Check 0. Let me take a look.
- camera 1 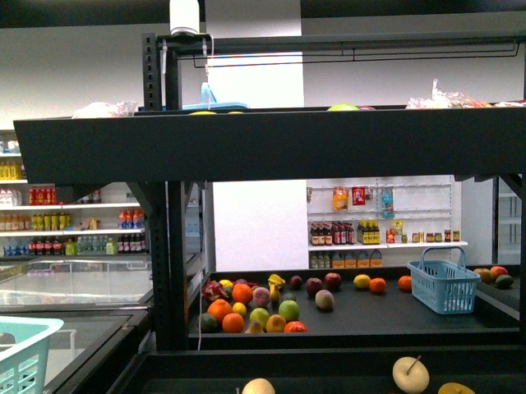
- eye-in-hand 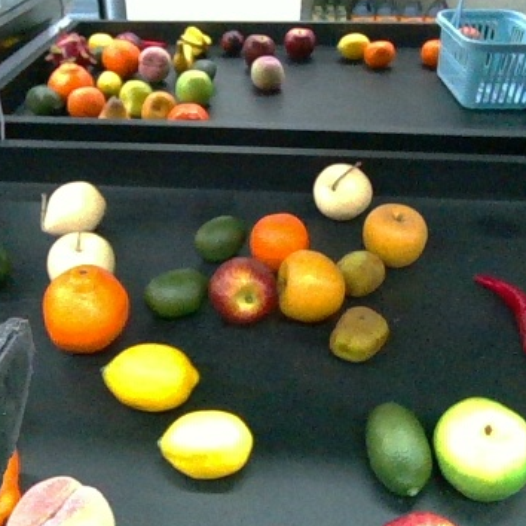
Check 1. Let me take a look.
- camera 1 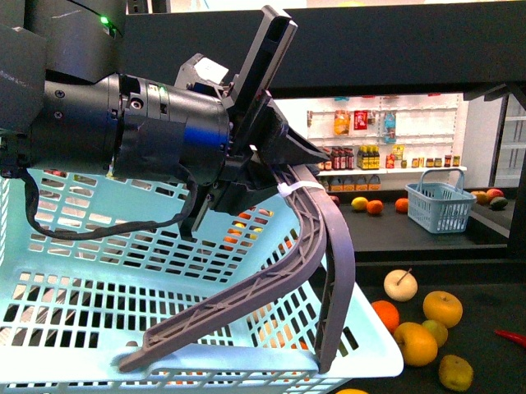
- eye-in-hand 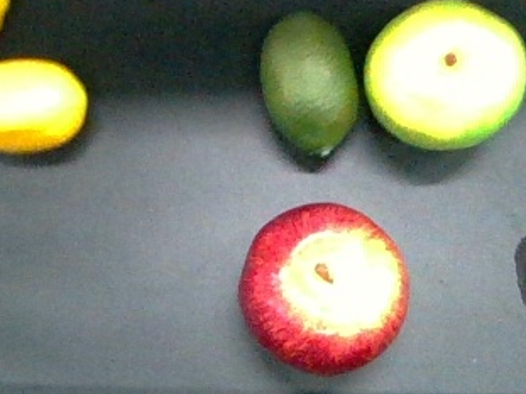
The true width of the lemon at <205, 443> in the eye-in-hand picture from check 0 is 7 cm.
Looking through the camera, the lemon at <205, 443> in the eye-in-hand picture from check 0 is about 53 cm away.
